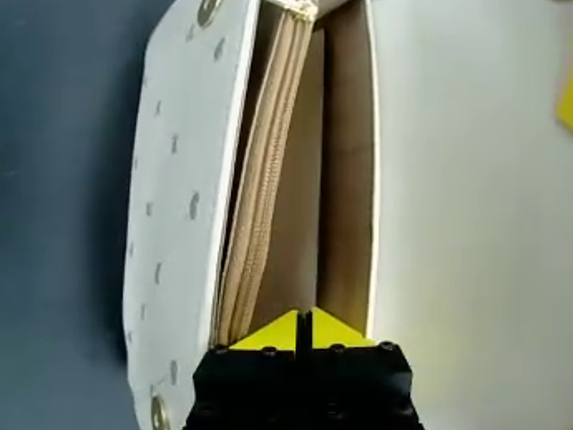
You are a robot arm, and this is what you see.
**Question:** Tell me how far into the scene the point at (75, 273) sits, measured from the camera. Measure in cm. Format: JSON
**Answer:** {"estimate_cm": 15.9}

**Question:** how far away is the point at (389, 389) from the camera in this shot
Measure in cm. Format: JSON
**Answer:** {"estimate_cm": 6.8}

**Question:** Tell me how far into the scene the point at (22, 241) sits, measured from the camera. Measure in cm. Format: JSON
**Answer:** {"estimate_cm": 13.8}

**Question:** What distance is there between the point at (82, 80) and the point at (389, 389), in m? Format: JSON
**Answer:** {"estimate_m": 0.190}

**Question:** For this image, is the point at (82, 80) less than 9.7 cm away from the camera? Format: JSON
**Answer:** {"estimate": false}

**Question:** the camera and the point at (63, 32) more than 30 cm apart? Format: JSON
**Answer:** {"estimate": false}

